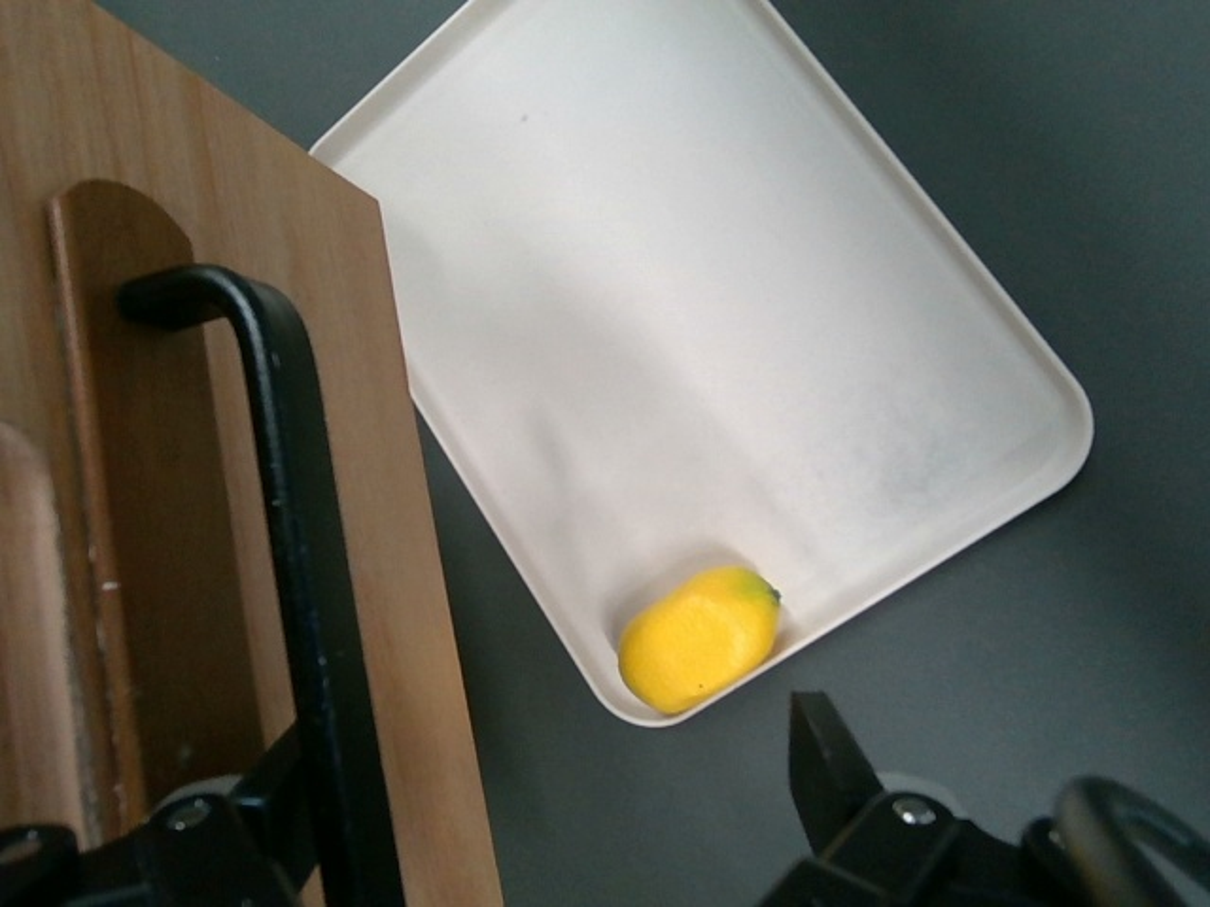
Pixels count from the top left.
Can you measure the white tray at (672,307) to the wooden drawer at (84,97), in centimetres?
About 26.7cm

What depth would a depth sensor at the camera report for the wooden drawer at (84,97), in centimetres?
About 14.6cm

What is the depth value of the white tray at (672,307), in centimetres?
About 37.5cm

